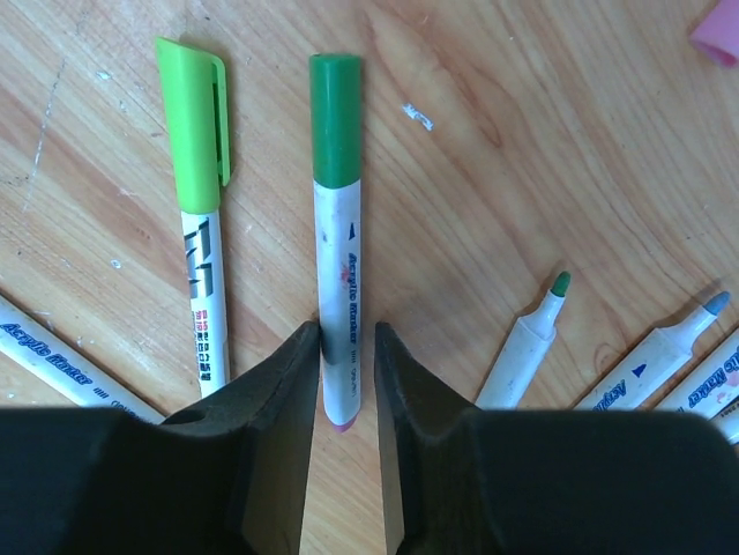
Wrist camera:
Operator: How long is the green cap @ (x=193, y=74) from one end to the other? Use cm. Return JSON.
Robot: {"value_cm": 4}
